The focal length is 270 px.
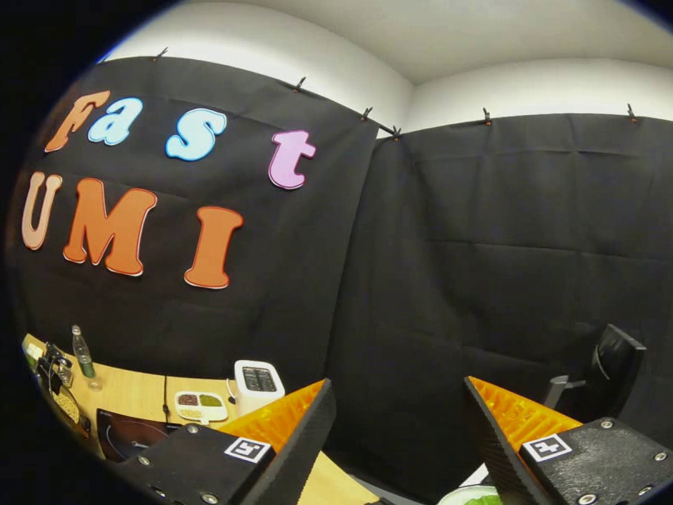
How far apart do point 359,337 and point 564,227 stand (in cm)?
84.7

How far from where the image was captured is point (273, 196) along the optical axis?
0.93 meters

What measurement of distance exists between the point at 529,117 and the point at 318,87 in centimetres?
131.1

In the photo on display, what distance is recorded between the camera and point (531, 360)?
0.51 meters

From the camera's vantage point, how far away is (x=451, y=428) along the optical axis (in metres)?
0.62

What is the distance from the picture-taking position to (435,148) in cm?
95.2

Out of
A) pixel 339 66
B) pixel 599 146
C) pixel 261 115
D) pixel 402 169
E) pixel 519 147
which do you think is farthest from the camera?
pixel 339 66

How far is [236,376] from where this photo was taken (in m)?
0.61

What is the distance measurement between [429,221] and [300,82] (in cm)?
84.1

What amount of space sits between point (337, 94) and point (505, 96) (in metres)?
1.09

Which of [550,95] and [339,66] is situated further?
[339,66]

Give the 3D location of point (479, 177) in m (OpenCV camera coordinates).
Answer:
(0.467, -0.300, 0.772)

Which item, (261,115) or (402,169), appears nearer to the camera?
(261,115)

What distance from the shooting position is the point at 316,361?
1.07 metres

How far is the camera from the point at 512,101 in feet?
3.55

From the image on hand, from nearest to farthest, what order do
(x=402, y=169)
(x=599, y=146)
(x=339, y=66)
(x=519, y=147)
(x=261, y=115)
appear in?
(x=599, y=146) < (x=519, y=147) < (x=261, y=115) < (x=402, y=169) < (x=339, y=66)

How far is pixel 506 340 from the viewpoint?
586 mm

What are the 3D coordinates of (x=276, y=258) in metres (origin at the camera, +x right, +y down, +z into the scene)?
(-0.220, 0.024, 0.962)

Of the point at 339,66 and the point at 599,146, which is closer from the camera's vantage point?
the point at 599,146

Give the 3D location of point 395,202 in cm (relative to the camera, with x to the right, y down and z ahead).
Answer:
(22.9, -23.1, 102.9)

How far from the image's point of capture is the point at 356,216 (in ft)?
3.77

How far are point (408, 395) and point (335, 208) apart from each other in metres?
0.85

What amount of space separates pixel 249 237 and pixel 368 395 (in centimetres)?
80.3
